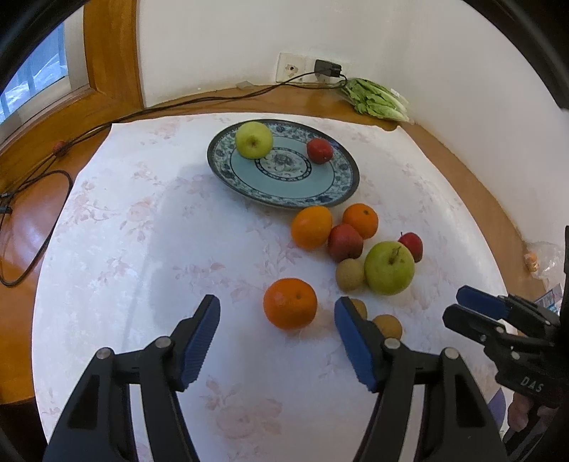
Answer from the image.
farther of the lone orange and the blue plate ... the blue plate
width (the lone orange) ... 3.4 centimetres
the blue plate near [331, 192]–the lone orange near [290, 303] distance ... 14.1 centimetres
